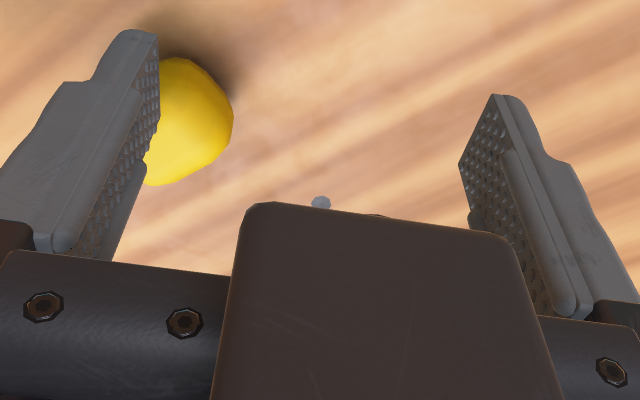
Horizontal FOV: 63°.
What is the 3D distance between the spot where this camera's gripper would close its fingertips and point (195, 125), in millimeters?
90

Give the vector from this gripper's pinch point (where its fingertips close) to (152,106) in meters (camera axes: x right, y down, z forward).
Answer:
(-0.047, 0.002, -0.011)

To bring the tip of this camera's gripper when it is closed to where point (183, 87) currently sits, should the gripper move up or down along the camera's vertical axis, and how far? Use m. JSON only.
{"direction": "up", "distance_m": 0.020}

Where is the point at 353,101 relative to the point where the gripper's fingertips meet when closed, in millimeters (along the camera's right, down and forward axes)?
(16, -22, 109)

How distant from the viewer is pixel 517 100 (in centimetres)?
14.9

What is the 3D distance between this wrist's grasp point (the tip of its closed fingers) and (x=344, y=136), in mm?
125

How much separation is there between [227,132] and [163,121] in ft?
0.100

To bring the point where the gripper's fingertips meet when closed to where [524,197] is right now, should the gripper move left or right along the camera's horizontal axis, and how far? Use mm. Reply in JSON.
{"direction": "right", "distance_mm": 47}

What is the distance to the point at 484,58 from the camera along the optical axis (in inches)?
9.73

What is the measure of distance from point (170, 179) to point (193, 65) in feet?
0.179

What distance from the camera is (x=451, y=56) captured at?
24.7 centimetres

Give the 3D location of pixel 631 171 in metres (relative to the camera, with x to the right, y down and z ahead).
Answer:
(0.176, -0.016, 0.294)

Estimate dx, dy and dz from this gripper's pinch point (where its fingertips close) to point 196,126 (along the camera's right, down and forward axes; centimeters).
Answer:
(-5.5, -0.4, 7.2)

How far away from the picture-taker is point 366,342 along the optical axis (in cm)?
4.6

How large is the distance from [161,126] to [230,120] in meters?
0.034

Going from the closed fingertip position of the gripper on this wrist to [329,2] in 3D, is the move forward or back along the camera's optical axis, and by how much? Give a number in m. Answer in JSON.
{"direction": "forward", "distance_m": 0.074}

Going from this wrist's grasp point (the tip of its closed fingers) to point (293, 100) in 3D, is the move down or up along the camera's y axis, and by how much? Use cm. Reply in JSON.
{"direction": "up", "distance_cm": 2.2}

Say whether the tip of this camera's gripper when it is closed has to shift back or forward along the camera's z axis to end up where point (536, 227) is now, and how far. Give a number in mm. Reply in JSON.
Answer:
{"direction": "back", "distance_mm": 43}

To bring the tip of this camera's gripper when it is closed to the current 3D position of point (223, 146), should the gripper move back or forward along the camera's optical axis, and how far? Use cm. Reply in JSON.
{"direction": "forward", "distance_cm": 8.5}

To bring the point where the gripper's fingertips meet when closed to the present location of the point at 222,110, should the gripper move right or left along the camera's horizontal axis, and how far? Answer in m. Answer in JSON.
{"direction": "left", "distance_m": 0.045}
